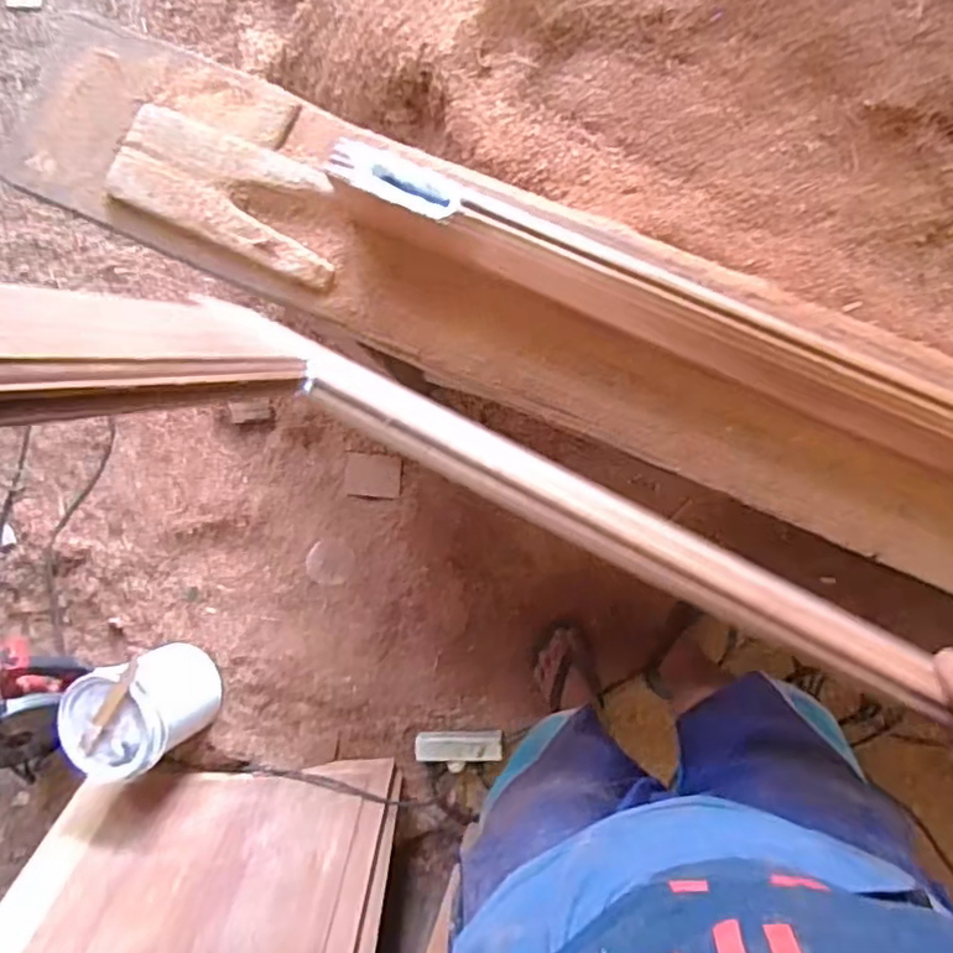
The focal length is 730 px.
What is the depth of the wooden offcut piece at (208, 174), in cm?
73.6
